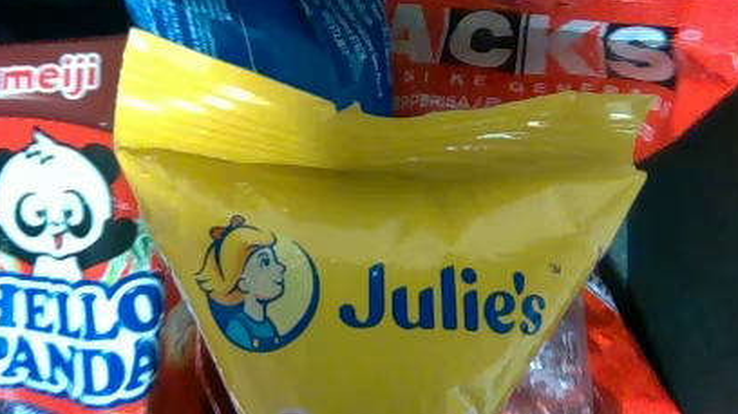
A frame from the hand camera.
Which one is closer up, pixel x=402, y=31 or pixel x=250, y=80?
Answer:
pixel x=250, y=80
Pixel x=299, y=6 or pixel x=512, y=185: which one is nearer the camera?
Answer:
pixel x=512, y=185
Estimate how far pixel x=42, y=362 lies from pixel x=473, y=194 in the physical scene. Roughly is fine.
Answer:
around 10 centimeters
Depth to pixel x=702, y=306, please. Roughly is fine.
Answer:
around 15 centimeters
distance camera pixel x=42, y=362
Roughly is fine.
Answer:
around 12 centimeters
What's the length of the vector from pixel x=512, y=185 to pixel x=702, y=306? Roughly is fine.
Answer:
around 10 centimeters
